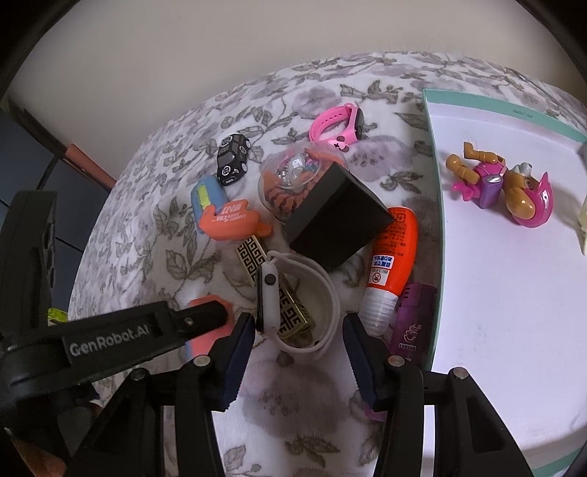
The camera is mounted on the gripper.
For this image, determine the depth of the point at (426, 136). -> Around 157 mm.
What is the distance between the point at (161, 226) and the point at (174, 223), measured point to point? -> Around 33 mm.
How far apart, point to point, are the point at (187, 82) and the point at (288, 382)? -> Around 684 mm.
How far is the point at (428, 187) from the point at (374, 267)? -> Around 81 mm.
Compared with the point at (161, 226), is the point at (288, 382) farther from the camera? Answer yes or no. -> No.
